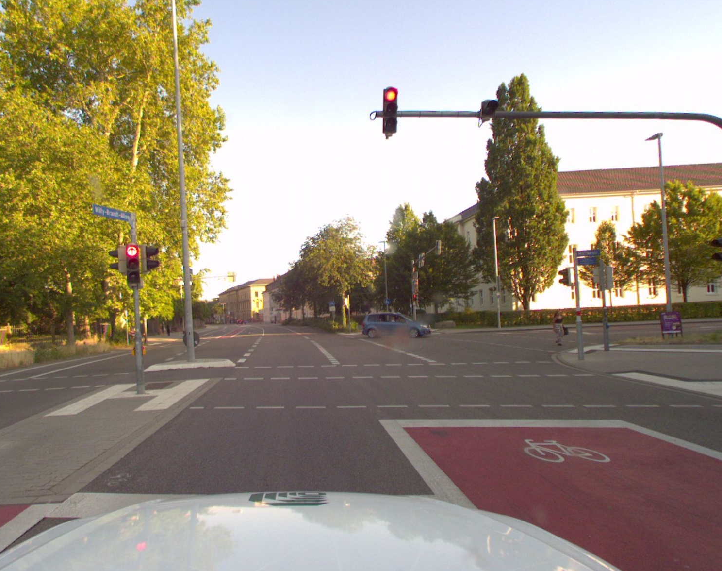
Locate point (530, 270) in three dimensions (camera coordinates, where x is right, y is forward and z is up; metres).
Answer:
(14.04, 43.86, 1.17)

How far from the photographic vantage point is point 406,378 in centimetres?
1179

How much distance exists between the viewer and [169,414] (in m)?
7.10

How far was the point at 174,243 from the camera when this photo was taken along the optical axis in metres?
42.2

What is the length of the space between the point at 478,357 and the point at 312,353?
260 inches

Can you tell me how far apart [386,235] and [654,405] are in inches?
1957

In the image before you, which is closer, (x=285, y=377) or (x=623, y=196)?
(x=285, y=377)

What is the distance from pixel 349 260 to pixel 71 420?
38260mm

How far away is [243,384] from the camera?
1055cm

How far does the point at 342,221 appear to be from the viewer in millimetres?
44029

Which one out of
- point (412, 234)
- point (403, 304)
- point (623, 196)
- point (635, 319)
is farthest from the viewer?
point (623, 196)

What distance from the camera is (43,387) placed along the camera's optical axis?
37.9ft

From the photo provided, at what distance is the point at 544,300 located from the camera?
55569mm

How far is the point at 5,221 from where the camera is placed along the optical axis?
21.9m

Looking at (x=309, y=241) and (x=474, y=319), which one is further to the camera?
(x=309, y=241)

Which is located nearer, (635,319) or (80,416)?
(80,416)

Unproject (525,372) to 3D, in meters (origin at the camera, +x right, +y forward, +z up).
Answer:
(4.20, 13.30, -2.30)

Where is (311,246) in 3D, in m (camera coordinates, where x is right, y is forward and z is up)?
(-5.70, 50.96, 4.10)

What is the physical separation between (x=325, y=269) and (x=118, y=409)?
34284 millimetres

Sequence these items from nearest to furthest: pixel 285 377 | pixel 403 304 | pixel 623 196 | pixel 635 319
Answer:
pixel 285 377, pixel 635 319, pixel 403 304, pixel 623 196

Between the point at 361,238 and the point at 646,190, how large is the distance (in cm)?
3403

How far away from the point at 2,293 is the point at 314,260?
34787 mm

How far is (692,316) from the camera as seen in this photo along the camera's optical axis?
4101cm
